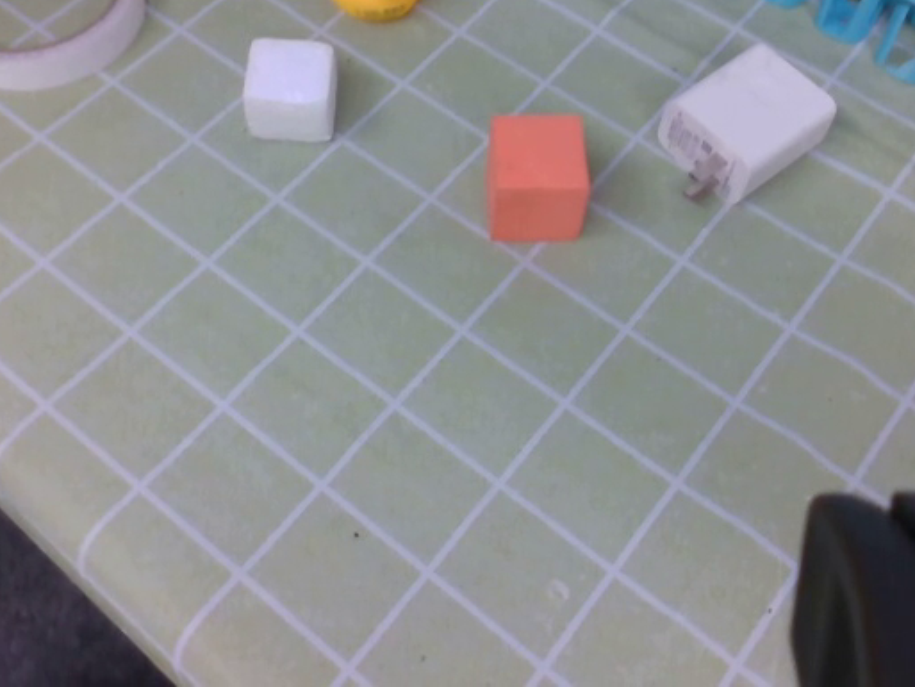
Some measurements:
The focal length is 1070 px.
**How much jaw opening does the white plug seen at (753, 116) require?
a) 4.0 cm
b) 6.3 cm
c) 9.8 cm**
b

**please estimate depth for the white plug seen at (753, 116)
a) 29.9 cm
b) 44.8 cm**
b

